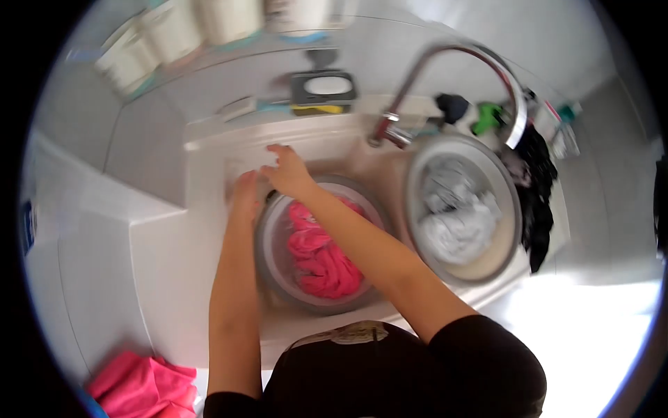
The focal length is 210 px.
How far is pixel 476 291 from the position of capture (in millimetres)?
488

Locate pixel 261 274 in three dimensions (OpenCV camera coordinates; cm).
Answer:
(-21.5, 16.3, 50.7)

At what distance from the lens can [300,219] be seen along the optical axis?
0.607 meters

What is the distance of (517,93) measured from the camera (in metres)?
0.174

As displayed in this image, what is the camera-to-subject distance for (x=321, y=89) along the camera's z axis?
14.69 inches

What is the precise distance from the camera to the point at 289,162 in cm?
35.0

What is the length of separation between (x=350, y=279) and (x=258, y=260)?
25.8cm

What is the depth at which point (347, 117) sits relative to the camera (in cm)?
49.3

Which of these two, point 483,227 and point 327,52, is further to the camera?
point 483,227

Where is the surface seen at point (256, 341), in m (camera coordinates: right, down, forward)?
(-0.141, 0.209, 0.274)

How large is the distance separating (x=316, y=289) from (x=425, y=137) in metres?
0.493

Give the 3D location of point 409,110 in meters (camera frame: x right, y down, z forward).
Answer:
(0.153, -0.238, 0.455)

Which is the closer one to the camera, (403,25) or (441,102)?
(403,25)

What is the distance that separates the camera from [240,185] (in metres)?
0.394

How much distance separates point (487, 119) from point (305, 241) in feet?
2.361

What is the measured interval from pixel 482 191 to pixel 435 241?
0.226 meters

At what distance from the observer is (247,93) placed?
38.7 cm

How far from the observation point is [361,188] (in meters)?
0.711

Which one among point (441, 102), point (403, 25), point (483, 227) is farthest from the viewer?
point (441, 102)

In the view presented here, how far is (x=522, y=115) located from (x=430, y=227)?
0.313 metres

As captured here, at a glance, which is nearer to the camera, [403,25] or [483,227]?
[403,25]

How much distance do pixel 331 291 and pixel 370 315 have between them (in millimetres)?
134

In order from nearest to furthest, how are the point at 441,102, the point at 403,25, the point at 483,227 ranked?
the point at 403,25
the point at 483,227
the point at 441,102
